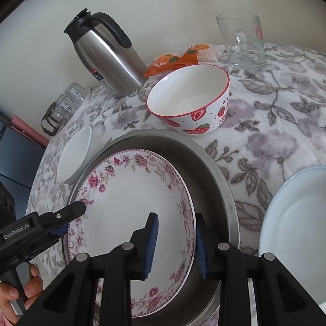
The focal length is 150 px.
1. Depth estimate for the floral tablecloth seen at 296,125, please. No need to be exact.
It's roughly 14 cm from the lens.
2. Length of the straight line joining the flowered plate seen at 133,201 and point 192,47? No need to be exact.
Roughly 34 cm in a straight line.
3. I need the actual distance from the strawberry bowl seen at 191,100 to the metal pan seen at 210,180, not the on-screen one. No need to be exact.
About 18 cm apart.
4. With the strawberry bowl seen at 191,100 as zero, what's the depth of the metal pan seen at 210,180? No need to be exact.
-14 cm.
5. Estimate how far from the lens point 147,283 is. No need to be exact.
Close to 12 cm.
